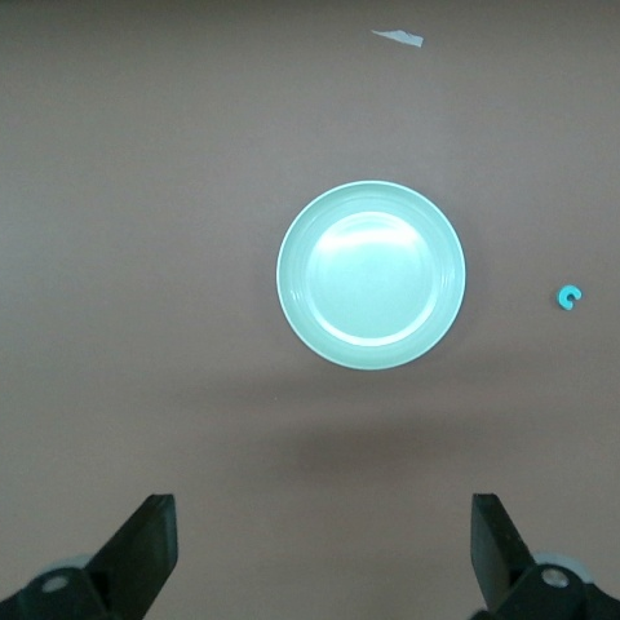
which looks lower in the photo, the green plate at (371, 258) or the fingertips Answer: In the photo, the fingertips appear lower than the green plate at (371, 258).
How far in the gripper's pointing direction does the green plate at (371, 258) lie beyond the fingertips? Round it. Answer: 39 centimetres ahead.
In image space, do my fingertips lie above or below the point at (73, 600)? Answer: The fingertips appear above the point at (73, 600) in the camera image.
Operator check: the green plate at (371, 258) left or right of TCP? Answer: Looks like right.
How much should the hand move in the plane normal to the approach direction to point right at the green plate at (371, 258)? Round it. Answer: You'd move 3 centimetres right and 9 centimetres up.
